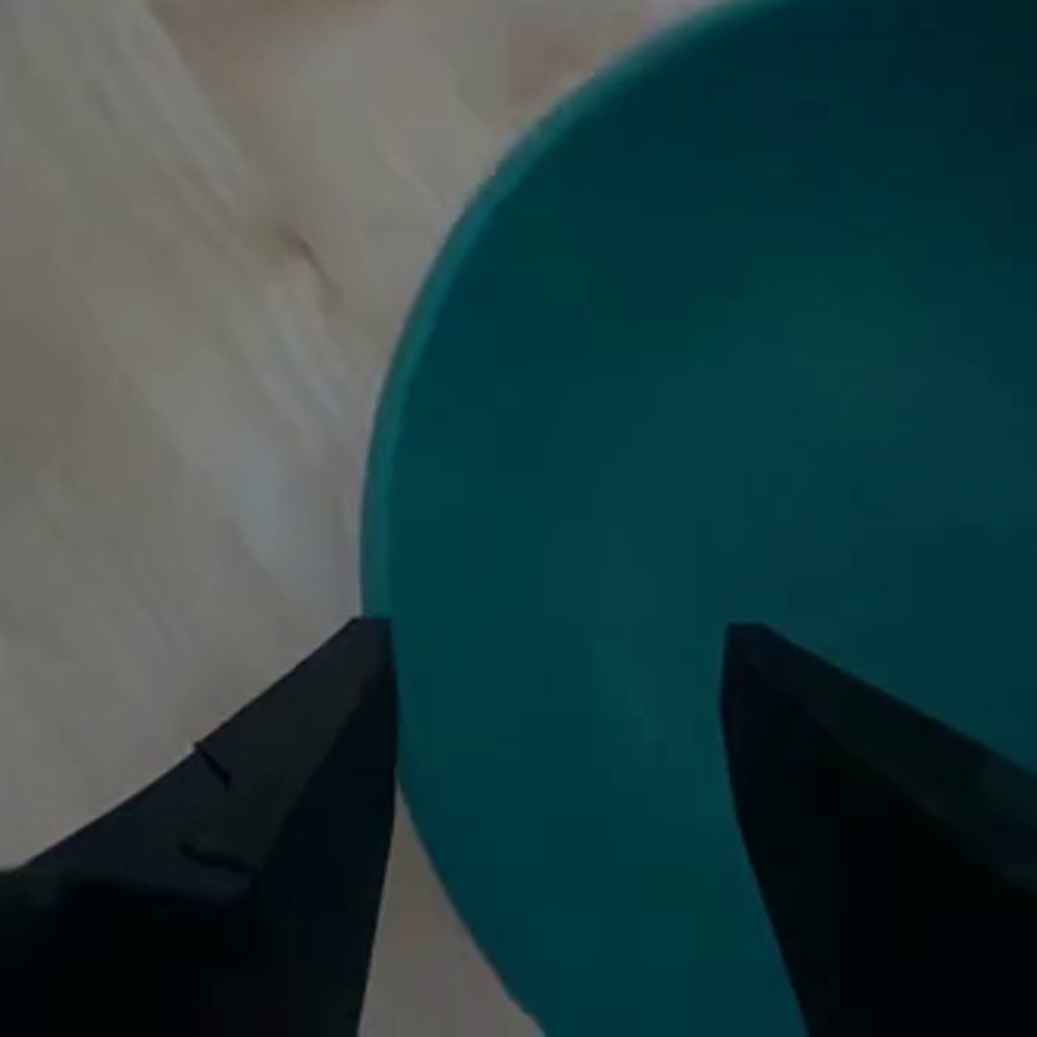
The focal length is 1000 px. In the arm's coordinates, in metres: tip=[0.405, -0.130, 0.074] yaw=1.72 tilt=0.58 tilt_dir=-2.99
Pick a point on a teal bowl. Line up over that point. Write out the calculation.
Teal bowl: at (915, 364)
Spot straight below the gripper: (534, 669)
Offset right in the image ≈ 0.062 m
Offset up in the image ≈ 0.047 m
Image right, in the arm's axes = (cos(yaw), sin(yaw)) = (cos(1.72), sin(1.72)) = (-0.149, 0.989)
Image up, in the arm's axes = (-sin(yaw), cos(yaw)) = (-0.989, -0.149)
Move = offset right × image right + offset up × image up = 0.062 × (-0.149, 0.989) + 0.047 × (-0.989, -0.149) = (-0.056, 0.054) m
Goal = tip + move = (0.405, -0.130) + (-0.056, 0.054) = (0.349, -0.076) m
Length of the move = √((-0.056)² + 0.054²) = 0.078 m
Lined up before the move (within 0.02 m)? 0.078 ≥ 0.02, so no
